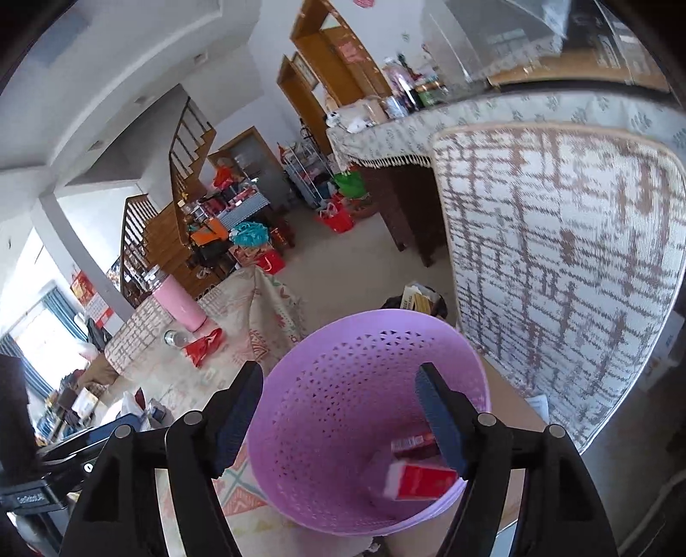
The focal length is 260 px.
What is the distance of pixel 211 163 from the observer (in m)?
3.735

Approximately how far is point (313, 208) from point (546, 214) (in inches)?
161.27

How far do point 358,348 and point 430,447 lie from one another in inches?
5.95

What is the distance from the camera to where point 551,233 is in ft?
0.748

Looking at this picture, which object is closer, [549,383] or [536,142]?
[536,142]

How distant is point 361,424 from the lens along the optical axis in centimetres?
30.4

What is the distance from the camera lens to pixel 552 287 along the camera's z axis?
0.855ft

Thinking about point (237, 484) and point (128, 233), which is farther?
point (128, 233)

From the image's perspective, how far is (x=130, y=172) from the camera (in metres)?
3.731

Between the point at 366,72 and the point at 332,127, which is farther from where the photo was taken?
the point at 366,72

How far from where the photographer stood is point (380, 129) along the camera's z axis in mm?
935

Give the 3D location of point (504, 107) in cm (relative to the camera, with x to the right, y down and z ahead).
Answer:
(37.4, -42.4, 38.7)

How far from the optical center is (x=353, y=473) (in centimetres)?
26.2

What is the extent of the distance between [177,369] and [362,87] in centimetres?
279.8

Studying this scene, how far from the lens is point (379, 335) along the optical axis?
0.929 ft

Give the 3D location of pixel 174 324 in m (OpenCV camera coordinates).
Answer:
(-0.563, 0.099, 0.775)

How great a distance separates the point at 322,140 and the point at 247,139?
5.795ft

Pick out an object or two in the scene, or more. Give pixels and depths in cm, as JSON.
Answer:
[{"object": "purple basket", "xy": [343, 411], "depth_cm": 30.1}]
